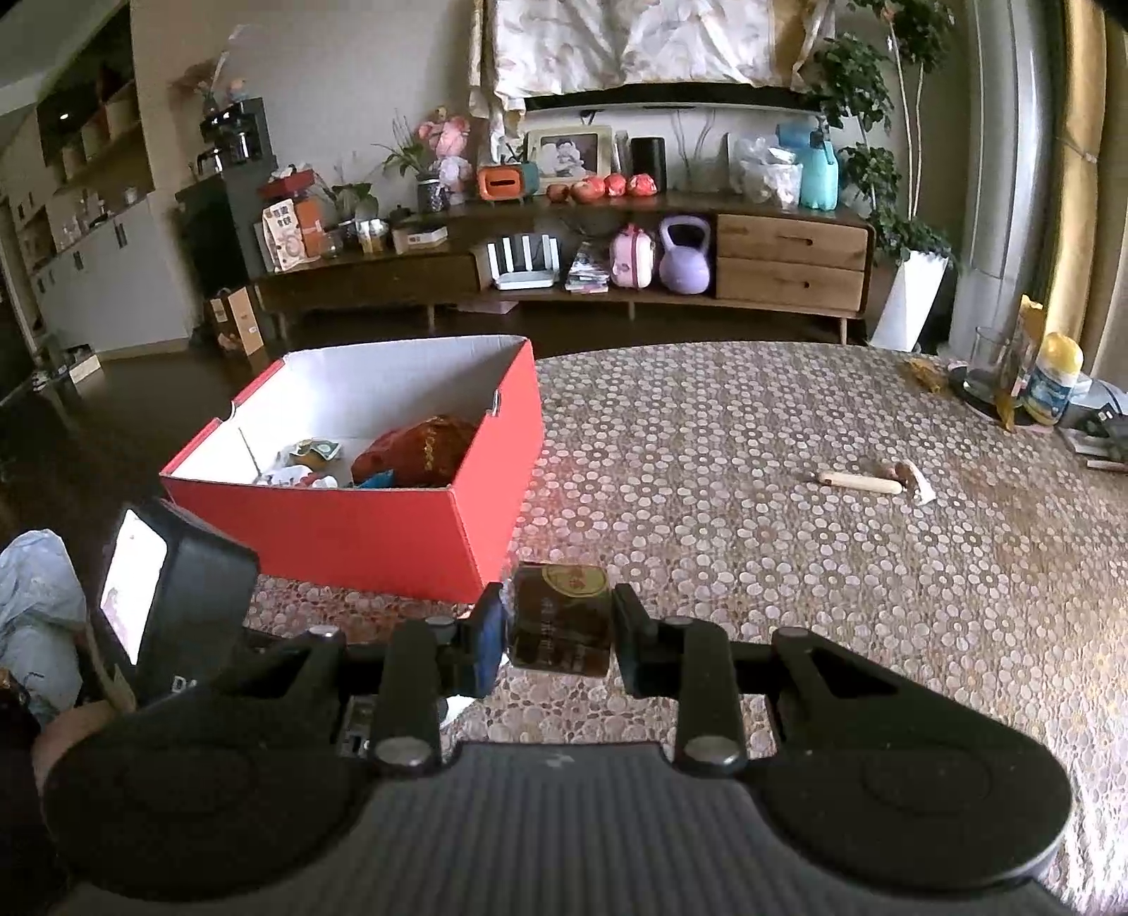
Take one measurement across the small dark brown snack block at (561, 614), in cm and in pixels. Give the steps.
Actual size ≈ 2.8 cm
Edge pixels: (559, 673), (564, 564)
Size in the image = √((564 - 559)² + (673 - 564)²) = 109 px
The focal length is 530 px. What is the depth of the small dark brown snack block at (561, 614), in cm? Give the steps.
Distance = focal length · actual size / size in the image = 530 · 2.8 / 109 = 13.6 cm
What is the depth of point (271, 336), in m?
2.291
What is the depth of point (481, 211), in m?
1.745
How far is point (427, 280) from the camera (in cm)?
190.4
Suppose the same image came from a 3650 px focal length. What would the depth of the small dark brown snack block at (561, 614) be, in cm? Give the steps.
Distance = focal length · actual size / size in the image = 3650 · 2.8 / 109 = 93.8 cm
